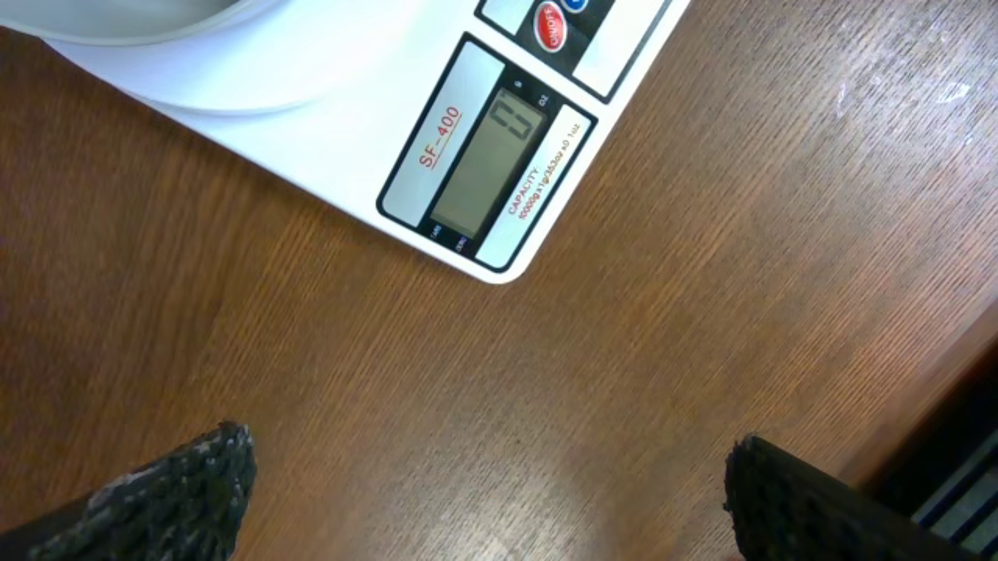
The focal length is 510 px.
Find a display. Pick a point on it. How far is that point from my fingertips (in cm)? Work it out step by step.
Where the fingertips would meet: at (494, 460), depth: about 9.5 cm
Display: at (510, 123), depth: about 17.9 cm
Ahead = object depth - fingertip depth = 17.9 - 9.5 = 8.4 cm
Right of the fingertips: about 0.5 cm
Down from the fingertips: about -8.9 cm
Total distance = sqrt(ahead^2 + right^2 + down^2) = sqrt(8.4^2 + 0.5^2 + (-8.9)^2) = 12.2 cm
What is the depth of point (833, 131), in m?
0.204
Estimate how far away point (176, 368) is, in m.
0.218
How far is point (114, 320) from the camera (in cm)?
21.1
